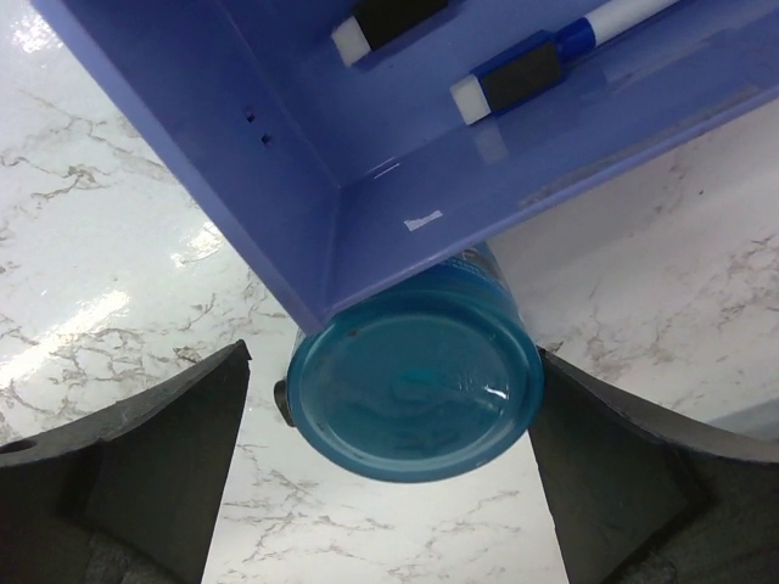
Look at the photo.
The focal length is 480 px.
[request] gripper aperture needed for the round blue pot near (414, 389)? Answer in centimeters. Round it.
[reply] 6 cm
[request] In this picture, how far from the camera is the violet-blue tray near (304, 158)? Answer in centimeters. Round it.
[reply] The depth is 14 cm.
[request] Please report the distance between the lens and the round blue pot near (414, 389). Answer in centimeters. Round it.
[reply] I'd say 11 cm.
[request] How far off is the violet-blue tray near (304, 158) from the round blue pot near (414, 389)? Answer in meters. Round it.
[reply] My estimate is 0.08 m.
